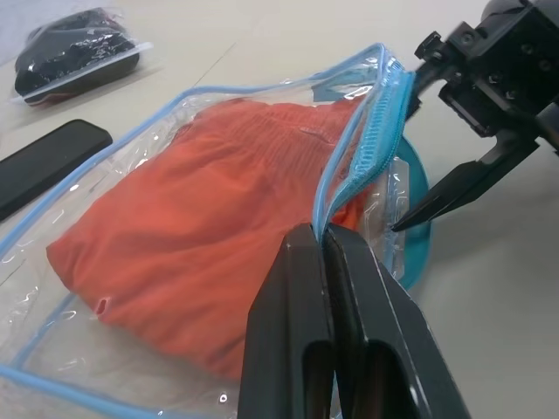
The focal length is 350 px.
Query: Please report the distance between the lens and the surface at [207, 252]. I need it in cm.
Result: 15.9cm
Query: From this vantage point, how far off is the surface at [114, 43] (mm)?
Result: 400mm
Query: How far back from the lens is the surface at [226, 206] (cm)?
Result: 16.5cm
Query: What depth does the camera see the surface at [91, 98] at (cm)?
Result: 39.7cm
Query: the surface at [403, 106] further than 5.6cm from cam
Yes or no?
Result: yes
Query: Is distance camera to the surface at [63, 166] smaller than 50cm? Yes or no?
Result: yes
